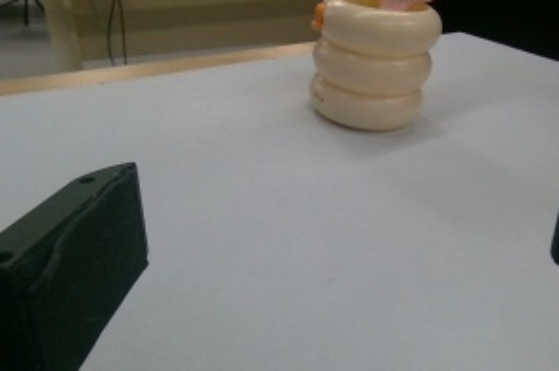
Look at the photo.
| the cream holder near (370, 52) width (real) | 3.9 inches |
| the cream holder near (370, 52) depth value | 12.6 inches |
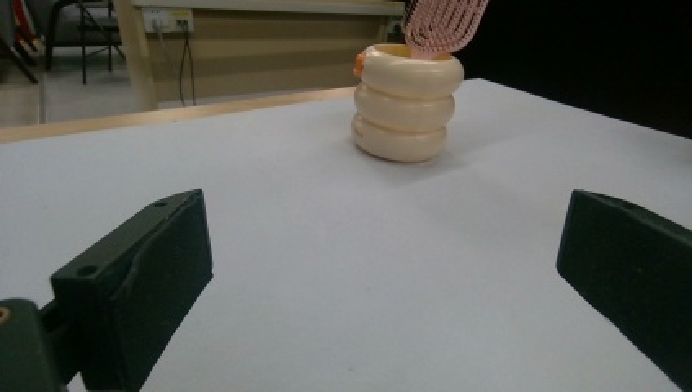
| the cream holder near (405, 100) depth value | 12.8 inches |
